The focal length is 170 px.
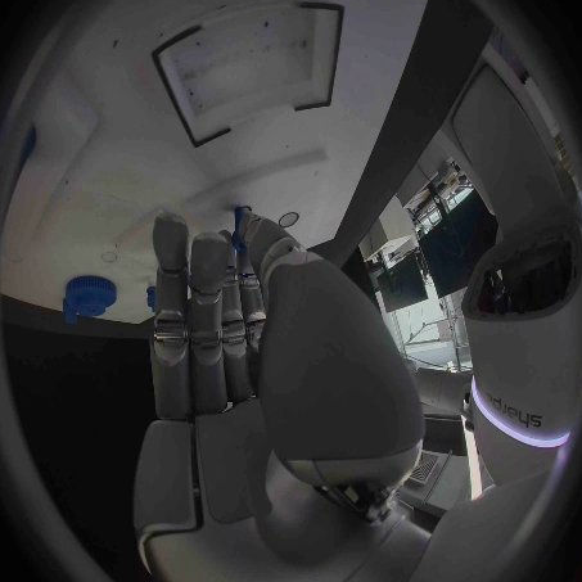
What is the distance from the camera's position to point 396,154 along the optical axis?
14.3cm

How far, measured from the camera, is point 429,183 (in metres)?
0.707

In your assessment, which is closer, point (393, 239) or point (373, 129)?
point (373, 129)

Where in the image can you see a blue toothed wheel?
(88, 293)

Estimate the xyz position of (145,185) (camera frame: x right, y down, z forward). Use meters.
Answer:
(-0.087, -0.052, 0.074)

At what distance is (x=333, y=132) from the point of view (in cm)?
10.1

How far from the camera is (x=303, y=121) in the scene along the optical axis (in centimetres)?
8.7

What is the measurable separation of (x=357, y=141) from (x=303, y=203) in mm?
67

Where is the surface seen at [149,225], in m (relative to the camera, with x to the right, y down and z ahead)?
(-0.104, -0.039, 0.097)

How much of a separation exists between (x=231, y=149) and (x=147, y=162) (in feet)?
0.166

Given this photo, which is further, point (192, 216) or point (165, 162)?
point (192, 216)

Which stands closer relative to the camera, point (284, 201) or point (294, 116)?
point (294, 116)

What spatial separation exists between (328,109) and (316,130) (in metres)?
0.014

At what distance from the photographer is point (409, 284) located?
1404 millimetres

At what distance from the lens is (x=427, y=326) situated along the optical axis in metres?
3.044

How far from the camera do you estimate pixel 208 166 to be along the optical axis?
3.53 inches

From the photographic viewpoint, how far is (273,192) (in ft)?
0.414

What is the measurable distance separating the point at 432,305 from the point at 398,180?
12.566 ft
